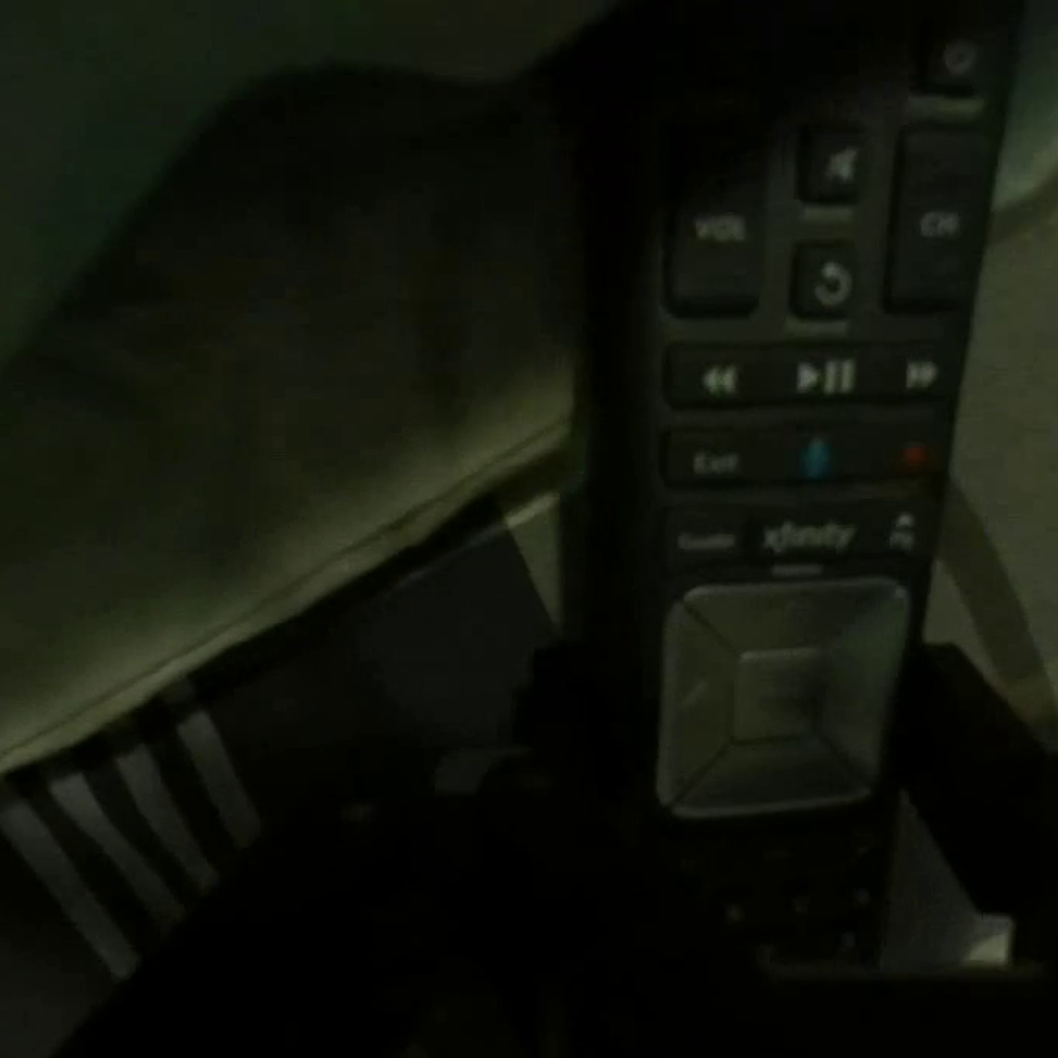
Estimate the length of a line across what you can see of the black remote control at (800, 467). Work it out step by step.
Real size ≈ 4.2 cm
Endpoints: (593, 439), (944, 487)
Apparent size = √((944 − 593)² + (487 − 439)²) = 354 px
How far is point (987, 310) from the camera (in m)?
0.203
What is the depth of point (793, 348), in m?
0.127
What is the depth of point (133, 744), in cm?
18.0
